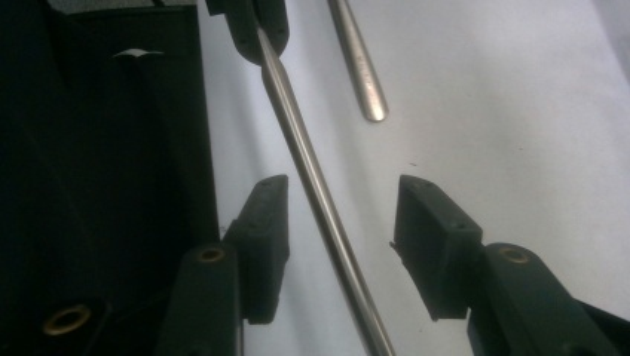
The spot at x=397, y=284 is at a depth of 0.153 m.
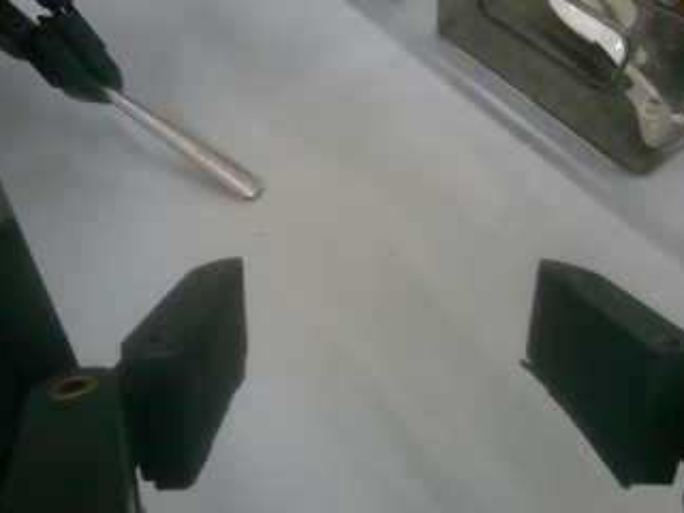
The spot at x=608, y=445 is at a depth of 0.076 m.
